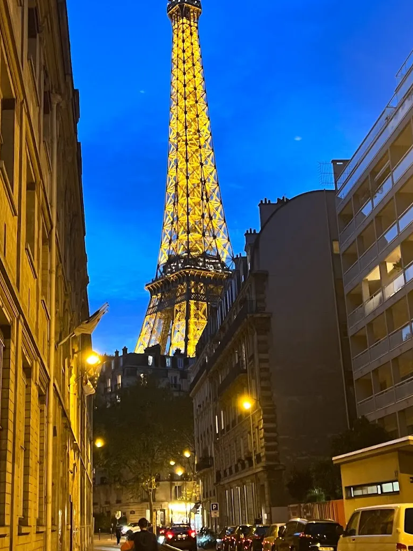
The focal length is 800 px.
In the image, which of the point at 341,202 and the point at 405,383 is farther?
the point at 341,202

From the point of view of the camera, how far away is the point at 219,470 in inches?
2713

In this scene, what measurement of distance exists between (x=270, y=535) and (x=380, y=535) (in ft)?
54.8

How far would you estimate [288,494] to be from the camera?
49600 millimetres

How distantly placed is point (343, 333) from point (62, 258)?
30778 millimetres

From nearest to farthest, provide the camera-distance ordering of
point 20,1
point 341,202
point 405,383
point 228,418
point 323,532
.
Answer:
point 20,1 → point 323,532 → point 405,383 → point 341,202 → point 228,418

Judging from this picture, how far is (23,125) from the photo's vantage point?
1496 centimetres

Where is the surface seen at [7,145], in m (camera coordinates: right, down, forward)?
(-3.44, -2.24, 13.85)

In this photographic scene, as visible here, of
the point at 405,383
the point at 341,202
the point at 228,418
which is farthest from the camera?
the point at 228,418

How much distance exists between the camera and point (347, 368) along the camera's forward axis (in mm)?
52883

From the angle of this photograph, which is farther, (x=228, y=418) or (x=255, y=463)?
(x=228, y=418)

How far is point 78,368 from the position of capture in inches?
1559

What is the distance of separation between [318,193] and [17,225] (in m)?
43.9

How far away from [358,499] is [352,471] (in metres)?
1.34

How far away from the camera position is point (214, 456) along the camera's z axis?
239 ft

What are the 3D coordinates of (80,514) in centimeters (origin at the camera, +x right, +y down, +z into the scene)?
(-693, 1317, 4461)

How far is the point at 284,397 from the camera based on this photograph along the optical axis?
51.8 meters

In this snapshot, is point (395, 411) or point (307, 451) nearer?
point (395, 411)

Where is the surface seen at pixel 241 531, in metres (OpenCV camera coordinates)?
(1.73, 12.67, 40.19)

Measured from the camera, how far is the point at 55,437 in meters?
22.7

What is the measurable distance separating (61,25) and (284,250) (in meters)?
32.6

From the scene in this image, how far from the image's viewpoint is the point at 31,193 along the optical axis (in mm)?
17448

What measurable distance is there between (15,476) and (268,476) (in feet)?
124
